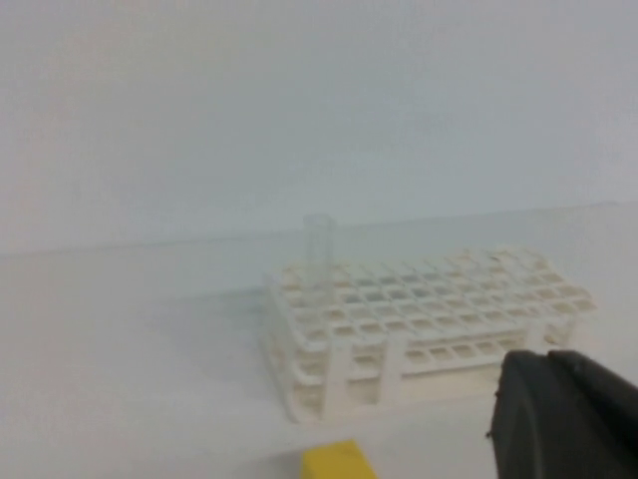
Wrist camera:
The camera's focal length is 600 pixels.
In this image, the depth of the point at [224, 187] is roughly 607 millimeters.
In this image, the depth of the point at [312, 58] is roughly 574 millimeters.
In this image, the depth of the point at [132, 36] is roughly 520 millimeters.
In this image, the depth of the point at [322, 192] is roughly 640 millimeters.
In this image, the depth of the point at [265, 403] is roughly 428 millimeters.
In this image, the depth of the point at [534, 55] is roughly 638 millimeters.
